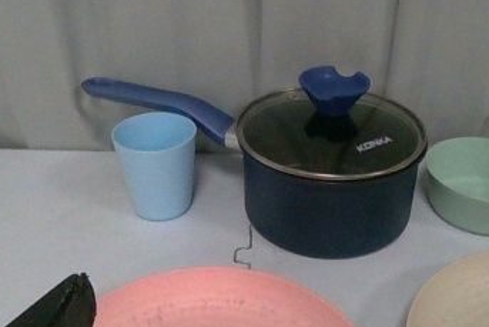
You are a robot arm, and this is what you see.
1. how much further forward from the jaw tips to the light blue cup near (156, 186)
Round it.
approximately 36 cm
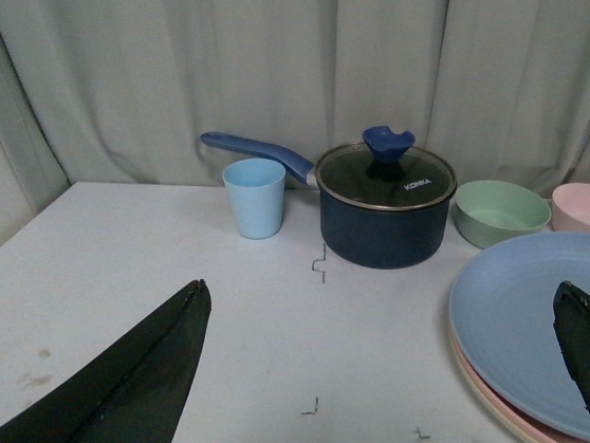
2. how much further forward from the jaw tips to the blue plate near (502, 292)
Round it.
approximately 26 cm
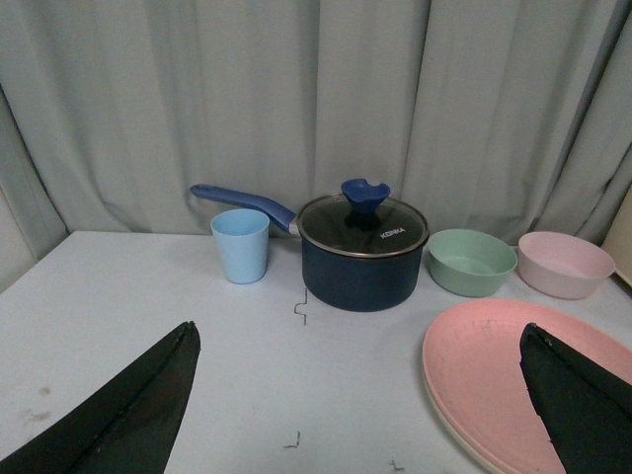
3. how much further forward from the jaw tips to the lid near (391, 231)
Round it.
approximately 34 cm
